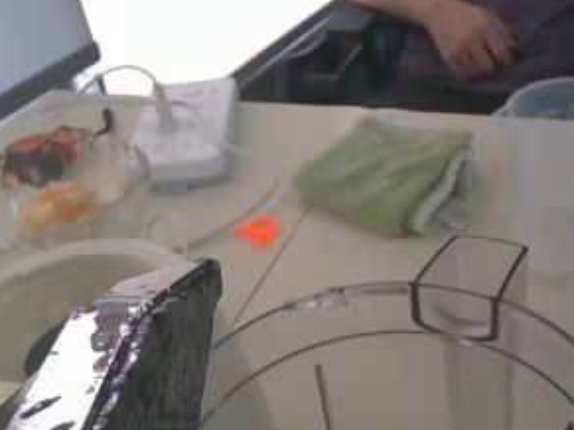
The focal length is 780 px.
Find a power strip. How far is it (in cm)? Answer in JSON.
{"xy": [186, 152], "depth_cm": 68.7}
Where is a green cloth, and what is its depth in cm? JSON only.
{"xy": [379, 174], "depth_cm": 63.4}
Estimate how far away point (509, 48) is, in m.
1.063
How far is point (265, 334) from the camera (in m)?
0.254
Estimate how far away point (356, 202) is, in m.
0.621
